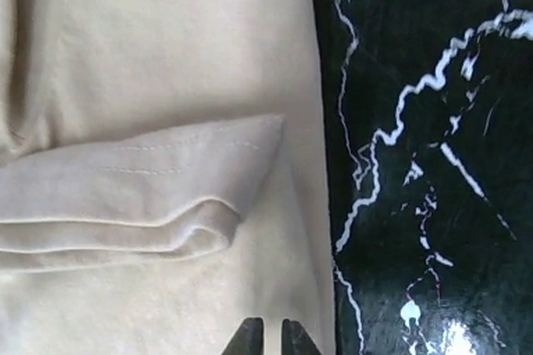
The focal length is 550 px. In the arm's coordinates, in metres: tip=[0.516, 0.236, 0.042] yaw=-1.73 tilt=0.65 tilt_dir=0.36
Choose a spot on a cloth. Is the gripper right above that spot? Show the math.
Cloth: pixel (78, 184)
Going straight down, the gripper lands at: (285, 314)
Offset right in the image ~ -0.054 m
Offset up in the image ~ 0.039 m
Image right, in the arm's axes = (cos(yaw), sin(yaw)) = (cos(-1.73), sin(-1.73)) = (-0.159, -0.987)
Image up, in the arm's axes = (-sin(yaw), cos(yaw)) = (0.987, -0.159)
Move = offset right * image right + offset up * image up = -0.054 * (-0.159, -0.987) + 0.039 * (0.987, -0.159) = (0.047, 0.047) m
Goal = tip + move = (0.516, 0.236) + (0.047, 0.047) = (0.563, 0.283) m
Length of the move = sqrt(0.047**2 + 0.047**2) = 0.066 m
Lined up (within 0.02 m)? 0.066 >= 0.02, so no
